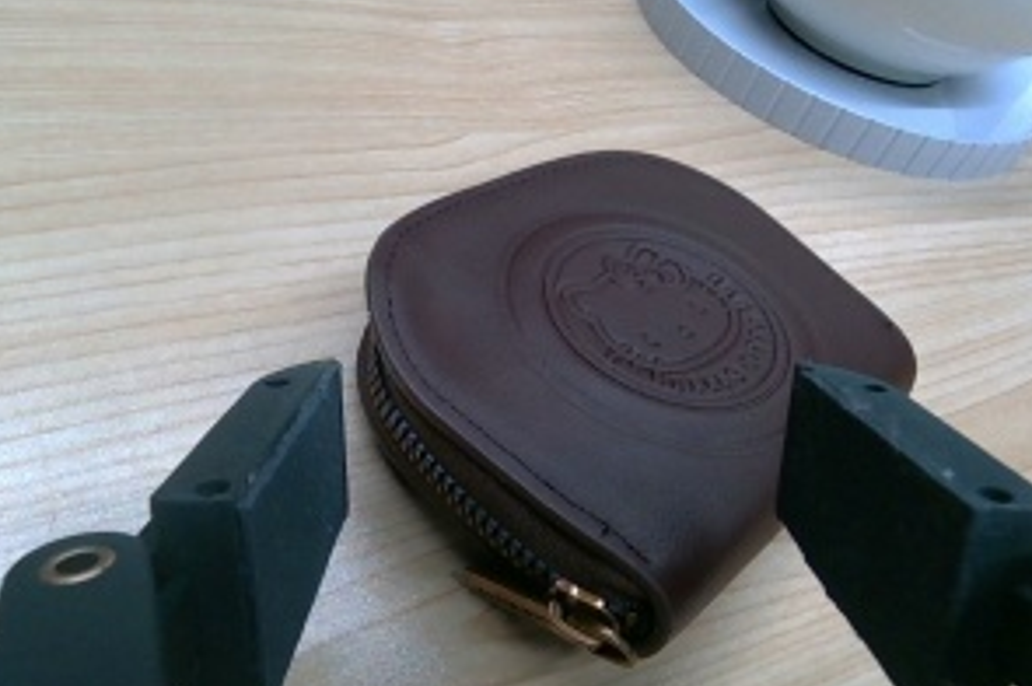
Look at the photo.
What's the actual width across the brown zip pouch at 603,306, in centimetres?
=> I'd estimate 8.4 cm.
